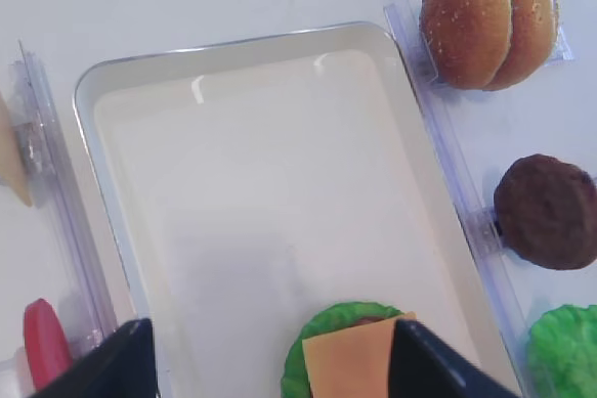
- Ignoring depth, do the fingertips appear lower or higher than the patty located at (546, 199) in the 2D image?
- lower
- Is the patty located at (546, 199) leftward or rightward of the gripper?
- right
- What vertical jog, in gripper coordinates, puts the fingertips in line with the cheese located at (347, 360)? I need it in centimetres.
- 12.9 centimetres down
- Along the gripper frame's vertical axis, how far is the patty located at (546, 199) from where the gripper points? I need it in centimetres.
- 4.7 centimetres down
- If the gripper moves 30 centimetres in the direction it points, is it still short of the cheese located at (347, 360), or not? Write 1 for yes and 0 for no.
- 0
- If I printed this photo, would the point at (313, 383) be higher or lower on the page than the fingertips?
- lower
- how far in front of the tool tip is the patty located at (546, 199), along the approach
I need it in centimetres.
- around 24.2 centimetres
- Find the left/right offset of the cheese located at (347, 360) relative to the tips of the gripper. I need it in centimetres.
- 5.0 centimetres to the right
